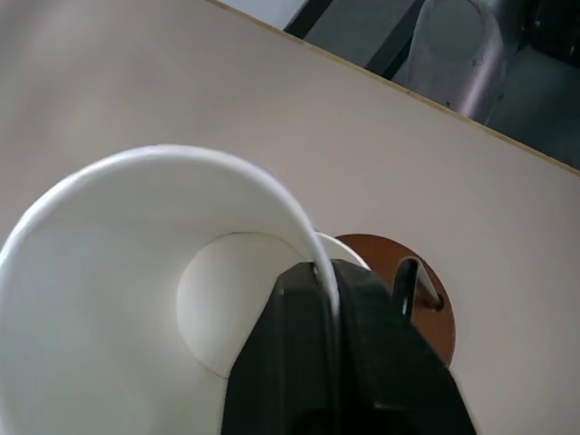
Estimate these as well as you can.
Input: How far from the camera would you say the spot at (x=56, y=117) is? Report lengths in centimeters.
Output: 36.1
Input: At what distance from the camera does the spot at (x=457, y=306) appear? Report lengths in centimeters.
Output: 23.3
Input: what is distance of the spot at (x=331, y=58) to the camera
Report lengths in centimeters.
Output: 29.7
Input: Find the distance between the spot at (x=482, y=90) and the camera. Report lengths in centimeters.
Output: 41.1
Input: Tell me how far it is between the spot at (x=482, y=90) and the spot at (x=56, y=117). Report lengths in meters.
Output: 0.355
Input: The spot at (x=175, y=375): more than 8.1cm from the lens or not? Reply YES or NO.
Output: YES
